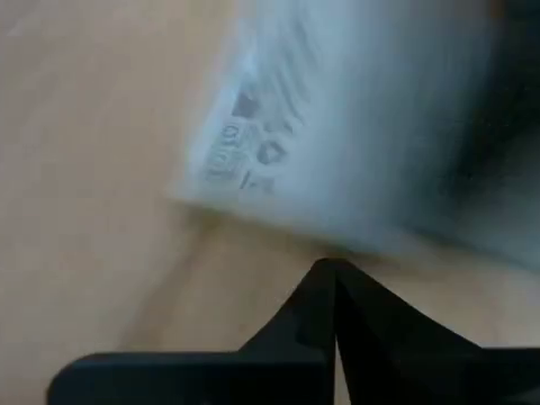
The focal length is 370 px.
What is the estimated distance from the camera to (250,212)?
0.433ft

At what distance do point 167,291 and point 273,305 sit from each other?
0.034 meters

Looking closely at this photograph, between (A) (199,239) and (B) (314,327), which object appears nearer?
(B) (314,327)

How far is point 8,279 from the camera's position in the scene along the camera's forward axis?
10.8 cm

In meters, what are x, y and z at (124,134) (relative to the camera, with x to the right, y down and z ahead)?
(-0.051, -0.024, 0.133)

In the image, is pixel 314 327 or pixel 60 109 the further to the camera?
pixel 60 109

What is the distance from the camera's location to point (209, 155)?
0.137 m

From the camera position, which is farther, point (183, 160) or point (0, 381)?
point (183, 160)

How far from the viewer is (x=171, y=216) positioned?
125 mm

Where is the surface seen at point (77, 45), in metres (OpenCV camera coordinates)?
(-0.073, -0.059, 0.143)

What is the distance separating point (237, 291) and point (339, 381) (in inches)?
1.73

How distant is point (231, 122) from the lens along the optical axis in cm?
14.5

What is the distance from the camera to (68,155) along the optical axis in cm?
12.5

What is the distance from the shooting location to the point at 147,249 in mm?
119

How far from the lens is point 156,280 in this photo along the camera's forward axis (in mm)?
116

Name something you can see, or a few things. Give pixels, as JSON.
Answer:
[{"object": "tilted white packet", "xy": [349, 124]}]

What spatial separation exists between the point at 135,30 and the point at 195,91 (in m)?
0.036
